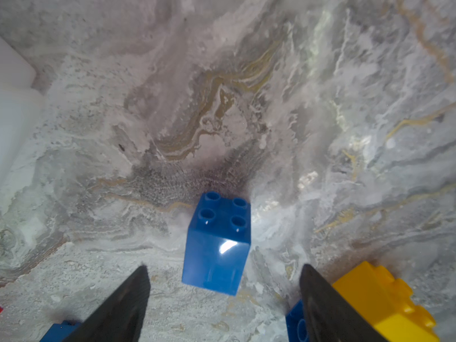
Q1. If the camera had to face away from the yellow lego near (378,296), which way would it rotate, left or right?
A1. left

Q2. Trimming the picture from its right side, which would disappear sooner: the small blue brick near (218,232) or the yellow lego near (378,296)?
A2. the yellow lego

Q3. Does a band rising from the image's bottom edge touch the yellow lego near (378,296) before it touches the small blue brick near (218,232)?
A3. yes

